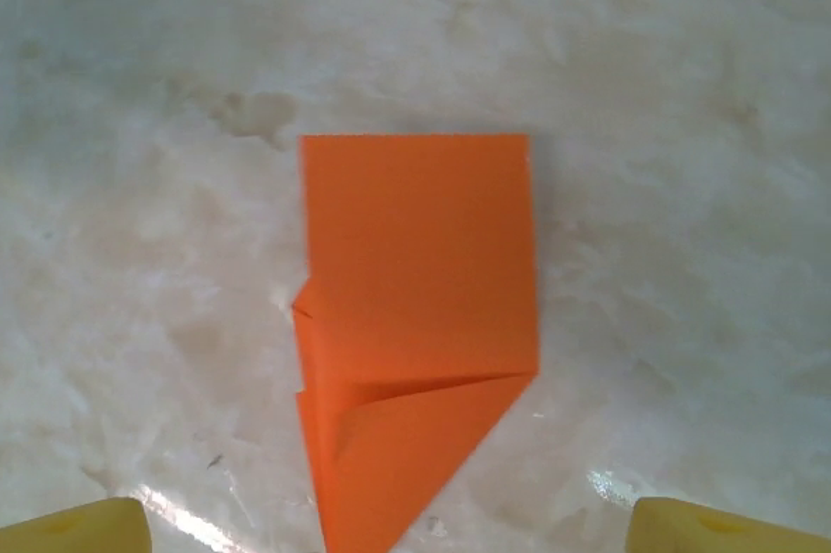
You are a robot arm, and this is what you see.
the orange paper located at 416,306 sideways distance from gripper: right 1 cm
TCP to the orange paper along tool axis: 12 cm
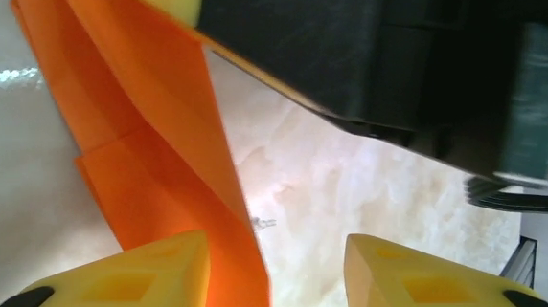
the orange paper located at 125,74 sideways distance from gripper: left 4 cm
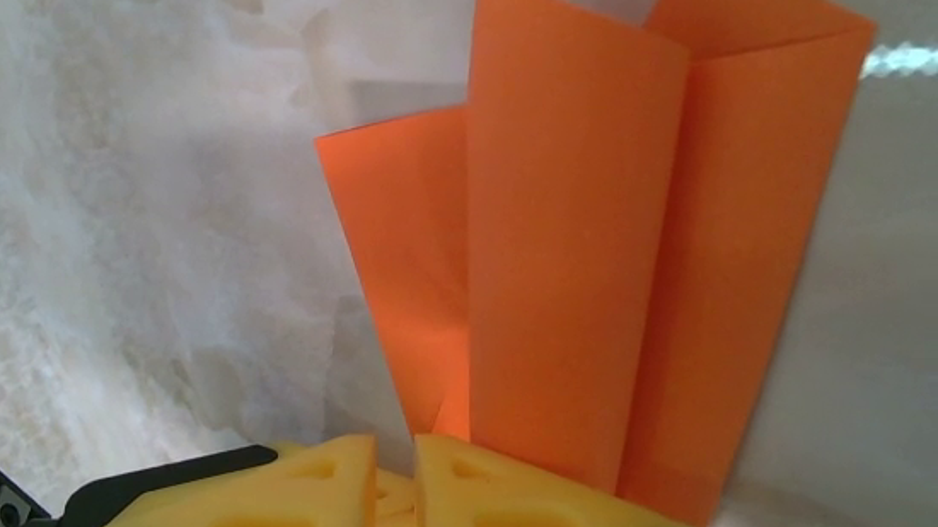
the orange sheet located at 780,52 sideways distance from gripper: right 4 cm
